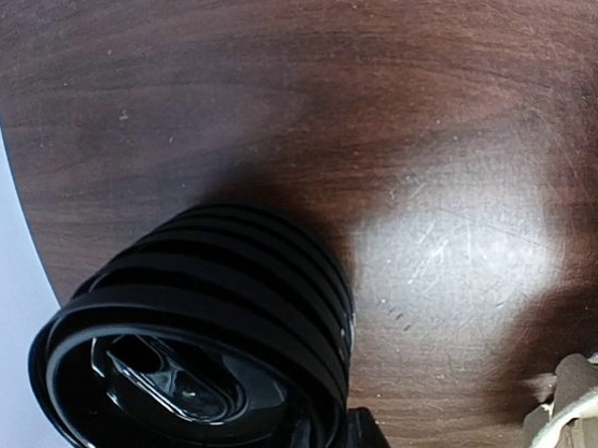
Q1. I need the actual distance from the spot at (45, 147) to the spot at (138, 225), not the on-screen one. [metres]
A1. The distance is about 0.069 metres.

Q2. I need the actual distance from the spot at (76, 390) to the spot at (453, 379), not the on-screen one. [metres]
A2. The distance is about 0.163 metres.

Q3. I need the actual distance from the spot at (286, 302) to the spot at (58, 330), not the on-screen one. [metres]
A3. The distance is about 0.057 metres.

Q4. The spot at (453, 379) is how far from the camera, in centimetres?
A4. 15.8 centimetres from the camera.

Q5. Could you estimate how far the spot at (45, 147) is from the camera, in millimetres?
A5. I'd estimate 155 millimetres.

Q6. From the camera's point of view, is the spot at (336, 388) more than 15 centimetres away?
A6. no

